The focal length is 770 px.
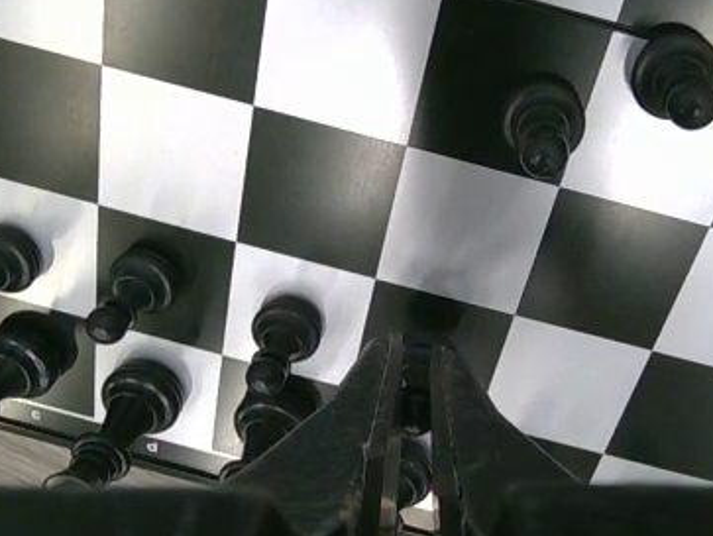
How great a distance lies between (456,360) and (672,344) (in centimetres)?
6.0

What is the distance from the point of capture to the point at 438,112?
0.485 ft

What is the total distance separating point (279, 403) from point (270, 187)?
2.08 inches

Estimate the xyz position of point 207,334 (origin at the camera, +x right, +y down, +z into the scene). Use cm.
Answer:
(-3.5, 1.6, 18.4)

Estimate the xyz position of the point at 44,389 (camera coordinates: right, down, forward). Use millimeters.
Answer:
(-76, 30, 195)

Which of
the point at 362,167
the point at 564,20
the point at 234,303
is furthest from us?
the point at 234,303

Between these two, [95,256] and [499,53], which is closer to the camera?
[499,53]

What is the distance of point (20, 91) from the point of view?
16.4cm

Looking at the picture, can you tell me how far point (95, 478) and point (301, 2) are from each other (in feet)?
0.35

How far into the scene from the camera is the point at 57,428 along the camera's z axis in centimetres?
21.0

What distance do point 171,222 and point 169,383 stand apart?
43 mm

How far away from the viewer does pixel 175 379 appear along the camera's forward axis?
0.631ft

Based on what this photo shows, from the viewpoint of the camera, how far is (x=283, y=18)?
0.477 feet

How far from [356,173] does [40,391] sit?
100 mm

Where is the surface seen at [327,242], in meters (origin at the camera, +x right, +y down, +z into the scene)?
(-0.006, -0.005, 0.166)

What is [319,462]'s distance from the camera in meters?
0.09

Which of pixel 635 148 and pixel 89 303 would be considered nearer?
pixel 635 148

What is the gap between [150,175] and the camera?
0.548ft

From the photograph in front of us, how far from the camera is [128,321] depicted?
0.16m

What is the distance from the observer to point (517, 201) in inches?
6.03

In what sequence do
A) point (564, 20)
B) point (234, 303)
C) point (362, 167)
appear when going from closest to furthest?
point (564, 20), point (362, 167), point (234, 303)

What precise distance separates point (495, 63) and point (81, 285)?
0.11 meters

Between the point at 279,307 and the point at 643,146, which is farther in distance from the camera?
the point at 279,307
